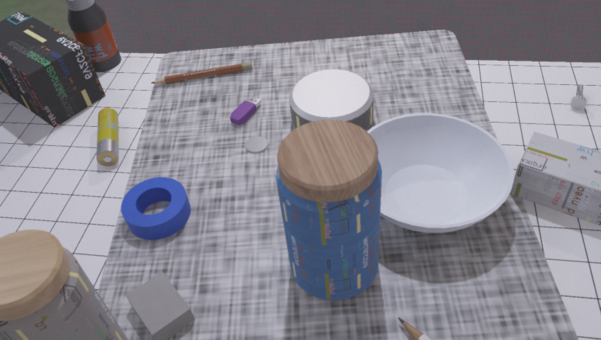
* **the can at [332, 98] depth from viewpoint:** 54.0 cm.
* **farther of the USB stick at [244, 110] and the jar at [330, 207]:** The USB stick.
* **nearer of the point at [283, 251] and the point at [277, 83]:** The point at [283, 251].
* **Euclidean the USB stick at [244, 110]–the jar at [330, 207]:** 26.3 cm.
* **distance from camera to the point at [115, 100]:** 62.6 cm.
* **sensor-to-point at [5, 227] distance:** 50.5 cm.
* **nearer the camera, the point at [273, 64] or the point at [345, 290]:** The point at [345, 290].
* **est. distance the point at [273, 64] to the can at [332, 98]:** 13.9 cm.
